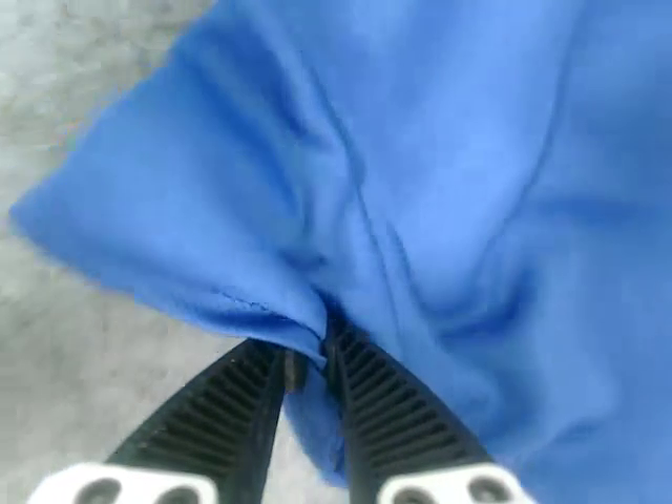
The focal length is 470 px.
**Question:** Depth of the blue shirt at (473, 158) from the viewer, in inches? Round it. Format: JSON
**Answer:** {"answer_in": 5}

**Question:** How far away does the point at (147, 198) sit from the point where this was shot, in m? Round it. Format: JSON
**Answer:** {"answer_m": 0.12}

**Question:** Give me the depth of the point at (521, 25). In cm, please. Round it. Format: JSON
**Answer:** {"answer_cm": 12}

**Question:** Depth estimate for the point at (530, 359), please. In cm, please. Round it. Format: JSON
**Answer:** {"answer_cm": 15}

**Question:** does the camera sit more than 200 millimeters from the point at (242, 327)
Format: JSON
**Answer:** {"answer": false}

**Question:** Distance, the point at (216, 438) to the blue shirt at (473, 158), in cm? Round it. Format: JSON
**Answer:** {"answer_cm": 10}

